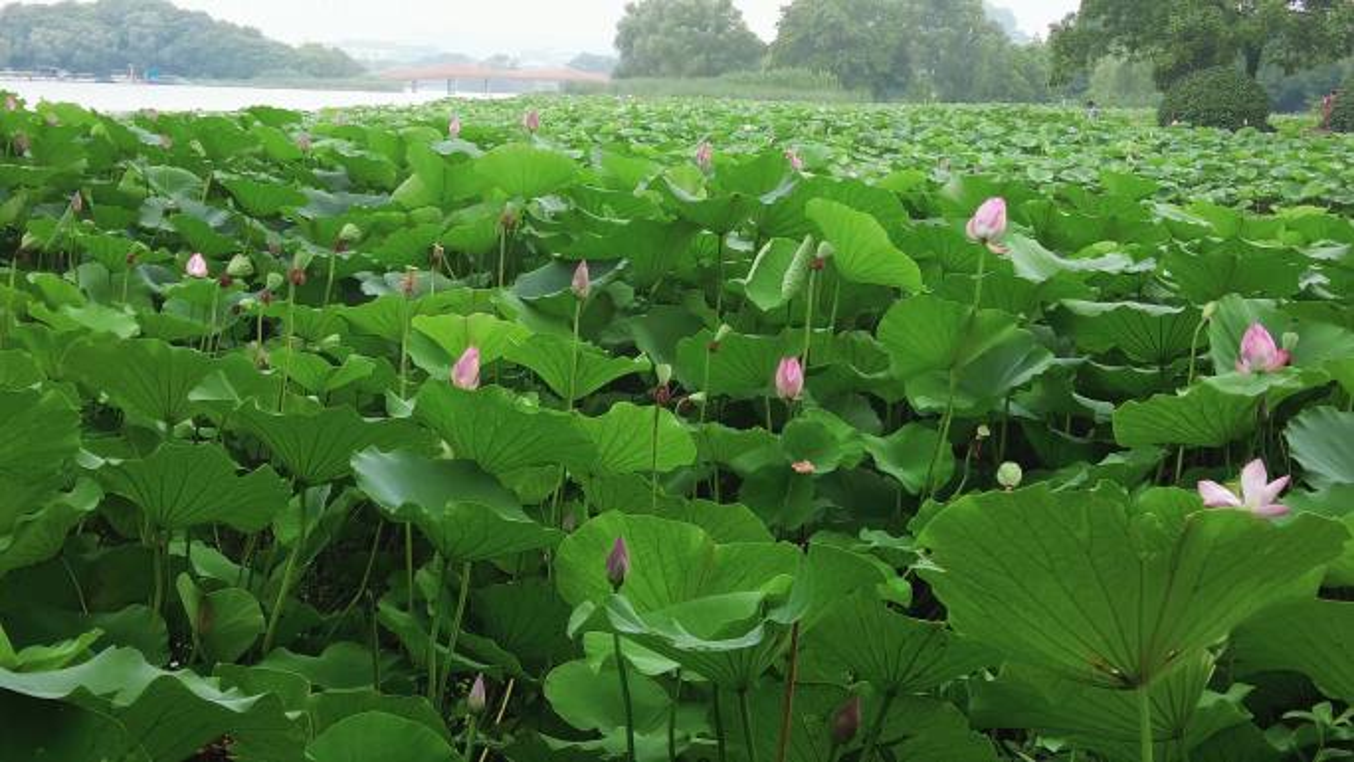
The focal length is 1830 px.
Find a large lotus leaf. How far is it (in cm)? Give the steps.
Position in the image: (1111, 576)
Edges: (925, 576), (1341, 549)
Apparent size = √((1341 − 925)² + (576 − 549)²) = 417 px
True size ≈ 60.5 cm
Distance from the camera = focal length × true size ÷ apparent size = 1830 × 60.5 ÷ 417 = 265.5 cm
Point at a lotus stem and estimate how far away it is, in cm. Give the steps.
Position in the image: (456, 628)
Edges: (440, 697), (468, 561)
Apparent size = √((468 − 440)² + (697 − 561)²) = 139 px
True size ≈ 26.1 cm
Distance from the camera = focal length × true size ÷ apparent size = 1830 × 26.1 ÷ 139 = 343.6 cm
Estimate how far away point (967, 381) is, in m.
4.21
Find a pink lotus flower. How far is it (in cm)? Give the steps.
Position in the image: (1250, 491)
Edges: (1200, 493), (1287, 485)
Apparent size = √((1287 − 1200)² + (493 − 485)²) = 87 px
True size ≈ 13.9 cm
Distance from the camera = focal length × true size ÷ apparent size = 1830 × 13.9 ÷ 87 = 292.4 cm
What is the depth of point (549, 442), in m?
3.48
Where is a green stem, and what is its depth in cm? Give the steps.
Position in the image: (286, 580)
Edges: (264, 654), (303, 493)
Apparent size = √((303 − 264)² + (654 − 493)²) = 166 px
True size ≈ 32.1 cm
Distance from the camera = focal length × true size ÷ apparent size = 1830 × 32.1 ÷ 166 = 353.9 cm
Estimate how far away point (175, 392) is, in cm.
377.6
